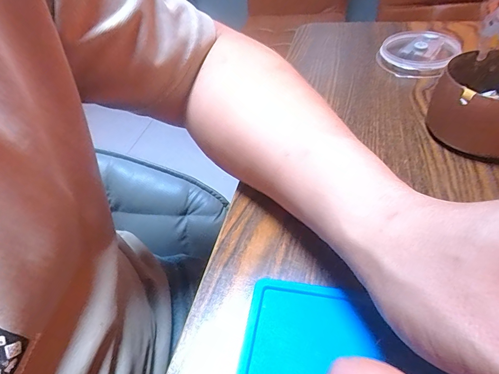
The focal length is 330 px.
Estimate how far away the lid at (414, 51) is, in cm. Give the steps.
Endpoints: (377, 52), (461, 52)
Real size ~ 9.3 cm
Apparent size = 461 - 377 = 84 px
Depth = focal length * real size / apparent size = 330 * 9.3 / 84 = 36.5 cm
